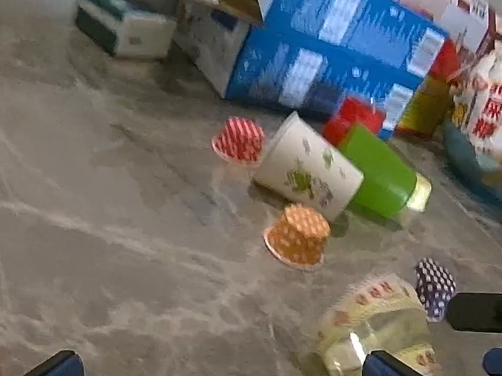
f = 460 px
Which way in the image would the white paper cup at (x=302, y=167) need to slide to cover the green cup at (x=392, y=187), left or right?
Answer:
Right
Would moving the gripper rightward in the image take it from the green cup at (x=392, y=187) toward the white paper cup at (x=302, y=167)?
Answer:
No
